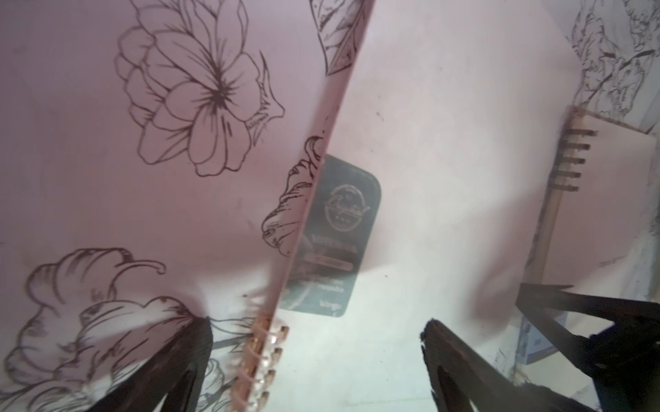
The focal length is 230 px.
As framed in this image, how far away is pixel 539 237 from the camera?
0.597ft

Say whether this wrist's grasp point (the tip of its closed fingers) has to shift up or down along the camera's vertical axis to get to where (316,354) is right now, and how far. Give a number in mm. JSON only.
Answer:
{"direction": "down", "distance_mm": 20}

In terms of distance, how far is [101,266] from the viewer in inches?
3.17

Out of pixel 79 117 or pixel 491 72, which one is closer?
pixel 79 117

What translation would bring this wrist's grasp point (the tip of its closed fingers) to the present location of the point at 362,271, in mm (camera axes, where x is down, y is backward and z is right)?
(-18, -22, 22)

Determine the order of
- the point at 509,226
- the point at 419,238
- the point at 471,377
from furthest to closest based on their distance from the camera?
the point at 509,226 → the point at 419,238 → the point at 471,377

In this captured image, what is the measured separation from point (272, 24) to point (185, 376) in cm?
12.6

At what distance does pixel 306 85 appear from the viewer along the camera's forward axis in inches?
3.87

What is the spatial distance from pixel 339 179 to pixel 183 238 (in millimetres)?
68

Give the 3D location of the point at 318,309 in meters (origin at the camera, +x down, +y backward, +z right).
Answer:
(0.048, -0.111, 0.000)

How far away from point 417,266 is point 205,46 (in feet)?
0.444

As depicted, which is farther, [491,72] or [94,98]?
[491,72]

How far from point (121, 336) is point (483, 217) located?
0.187 metres

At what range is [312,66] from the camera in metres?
0.098

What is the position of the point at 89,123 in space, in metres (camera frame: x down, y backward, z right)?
(-0.024, -0.074, -0.073)

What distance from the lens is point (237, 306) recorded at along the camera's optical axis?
10.0cm

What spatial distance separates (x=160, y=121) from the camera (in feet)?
0.266

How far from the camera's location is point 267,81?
0.304 ft

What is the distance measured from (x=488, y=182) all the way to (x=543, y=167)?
2.67 inches

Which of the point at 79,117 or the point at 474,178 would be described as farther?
the point at 474,178

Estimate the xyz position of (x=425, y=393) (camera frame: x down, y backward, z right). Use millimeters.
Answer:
(116, -149, 69)

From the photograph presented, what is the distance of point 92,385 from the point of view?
84 millimetres

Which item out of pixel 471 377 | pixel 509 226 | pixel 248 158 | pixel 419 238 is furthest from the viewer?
pixel 509 226

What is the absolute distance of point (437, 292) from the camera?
0.446ft

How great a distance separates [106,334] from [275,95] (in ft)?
0.344

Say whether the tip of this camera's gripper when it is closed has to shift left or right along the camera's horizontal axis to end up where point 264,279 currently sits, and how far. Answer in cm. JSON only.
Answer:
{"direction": "left", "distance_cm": 2.5}

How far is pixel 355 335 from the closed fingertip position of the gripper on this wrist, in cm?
3.4
